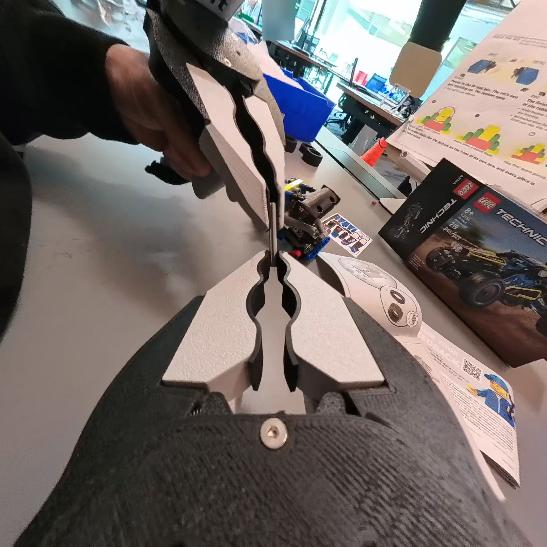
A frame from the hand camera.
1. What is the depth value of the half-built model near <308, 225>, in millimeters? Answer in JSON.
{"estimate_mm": 250}
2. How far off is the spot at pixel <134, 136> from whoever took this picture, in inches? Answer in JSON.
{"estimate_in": 7.7}
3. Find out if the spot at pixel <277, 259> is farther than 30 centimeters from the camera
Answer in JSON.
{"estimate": false}
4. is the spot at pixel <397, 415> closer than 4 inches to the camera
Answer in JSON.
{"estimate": true}
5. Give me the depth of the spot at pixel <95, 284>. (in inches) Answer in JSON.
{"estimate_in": 6.8}
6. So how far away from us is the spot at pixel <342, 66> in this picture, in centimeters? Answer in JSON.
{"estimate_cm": 495.2}
